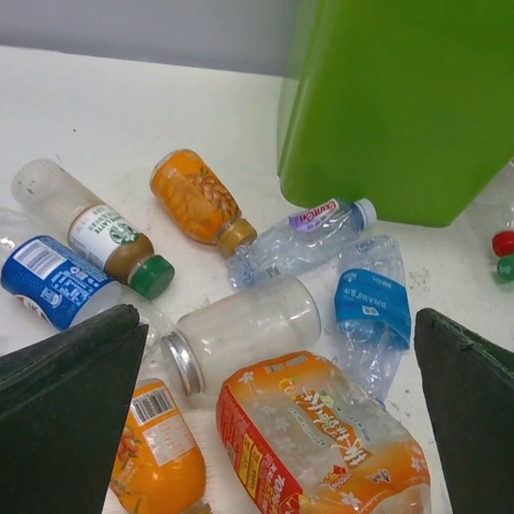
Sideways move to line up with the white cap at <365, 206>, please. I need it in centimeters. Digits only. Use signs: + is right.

8.3

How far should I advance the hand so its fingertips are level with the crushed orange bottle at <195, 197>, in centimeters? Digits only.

25.4

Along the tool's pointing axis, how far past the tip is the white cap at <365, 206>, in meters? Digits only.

0.292

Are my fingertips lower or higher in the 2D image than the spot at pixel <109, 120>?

lower

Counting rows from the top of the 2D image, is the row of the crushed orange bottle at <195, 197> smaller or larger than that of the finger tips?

smaller

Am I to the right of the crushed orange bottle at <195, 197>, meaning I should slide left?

yes

